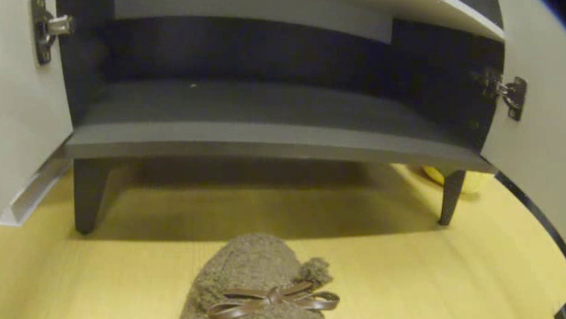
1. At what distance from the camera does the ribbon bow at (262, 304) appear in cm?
Roughly 12.8cm.
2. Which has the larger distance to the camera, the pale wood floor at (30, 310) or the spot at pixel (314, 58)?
The farther one is the spot at pixel (314, 58).
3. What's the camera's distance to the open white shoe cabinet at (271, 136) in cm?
About 24.0cm from the camera.
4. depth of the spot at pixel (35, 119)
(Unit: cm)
It's about 13.7cm away.
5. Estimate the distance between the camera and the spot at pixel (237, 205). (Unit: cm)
Close to 32.7cm.
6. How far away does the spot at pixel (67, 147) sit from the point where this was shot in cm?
Approximately 17.9cm.
